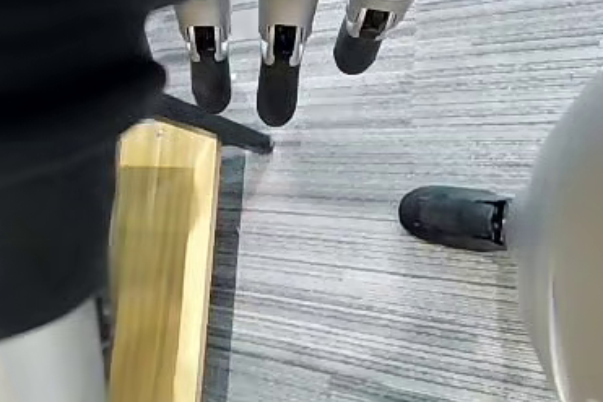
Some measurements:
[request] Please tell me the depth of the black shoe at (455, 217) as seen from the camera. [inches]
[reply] Close to 20.1 in.
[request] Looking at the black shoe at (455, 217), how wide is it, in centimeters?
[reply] 6.2 cm wide.
